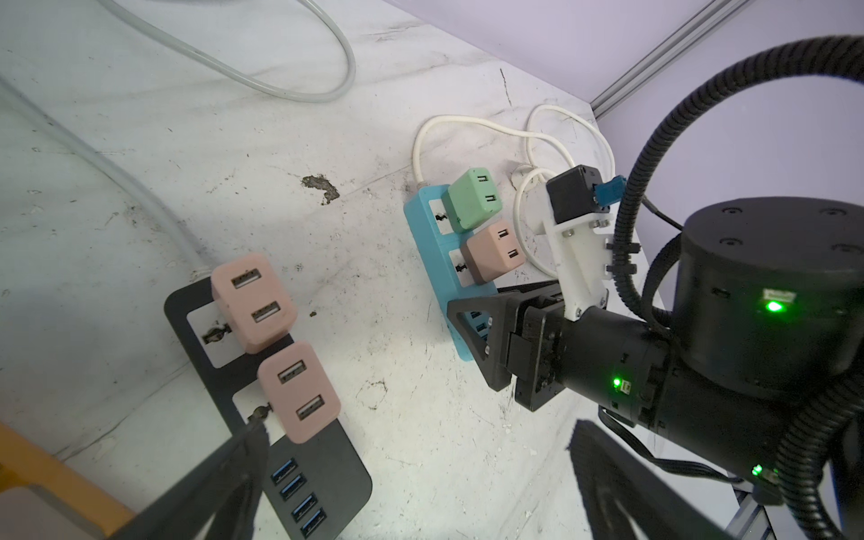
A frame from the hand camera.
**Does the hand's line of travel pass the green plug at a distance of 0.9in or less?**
no

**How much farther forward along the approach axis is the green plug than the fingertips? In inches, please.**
7.7in

